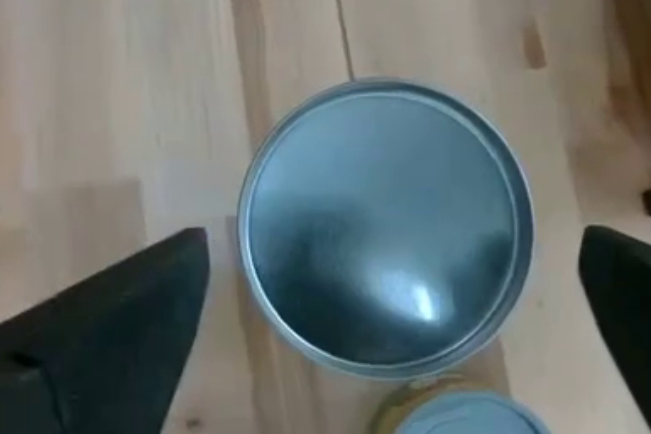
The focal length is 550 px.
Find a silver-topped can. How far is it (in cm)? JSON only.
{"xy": [384, 222], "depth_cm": 13.3}
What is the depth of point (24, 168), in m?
0.216
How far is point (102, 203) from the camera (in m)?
0.217
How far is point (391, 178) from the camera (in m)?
0.135
